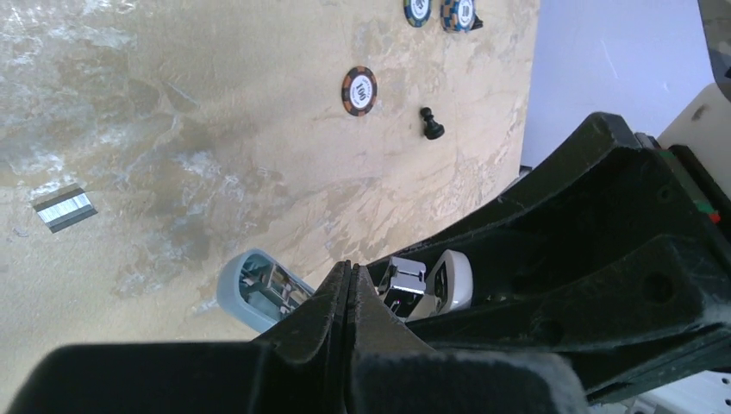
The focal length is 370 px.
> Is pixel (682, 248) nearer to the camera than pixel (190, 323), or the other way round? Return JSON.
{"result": "pixel (682, 248)"}
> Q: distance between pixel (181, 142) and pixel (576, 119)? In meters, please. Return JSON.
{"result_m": 0.58}
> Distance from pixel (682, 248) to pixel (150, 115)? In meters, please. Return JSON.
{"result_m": 0.23}
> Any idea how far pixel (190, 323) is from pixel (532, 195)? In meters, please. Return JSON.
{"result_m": 0.23}
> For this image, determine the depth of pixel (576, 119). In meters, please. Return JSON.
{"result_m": 0.59}
